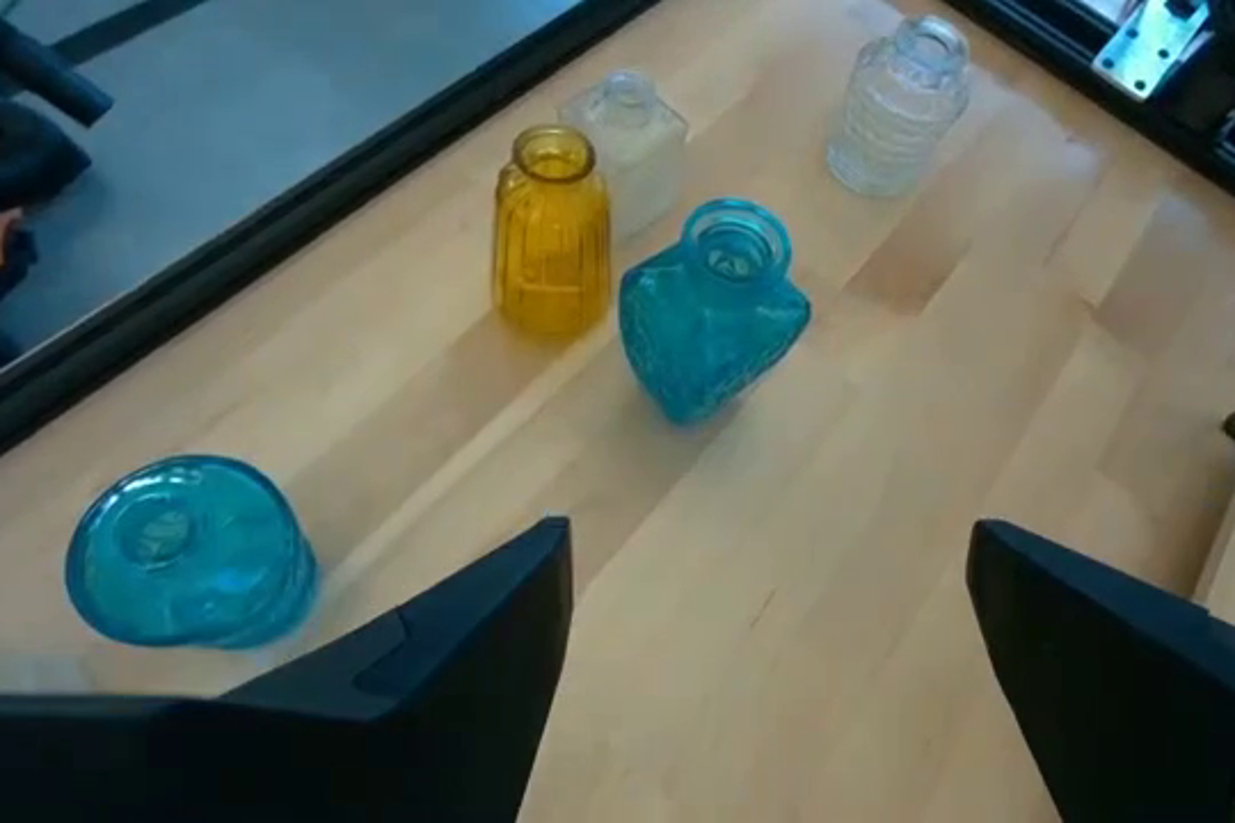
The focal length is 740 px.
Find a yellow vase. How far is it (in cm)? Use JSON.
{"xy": [550, 254], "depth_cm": 35.7}
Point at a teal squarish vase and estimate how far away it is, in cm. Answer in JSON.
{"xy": [712, 307], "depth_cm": 32.2}
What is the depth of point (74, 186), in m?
1.361
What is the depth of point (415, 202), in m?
0.434
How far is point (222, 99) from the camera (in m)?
1.510
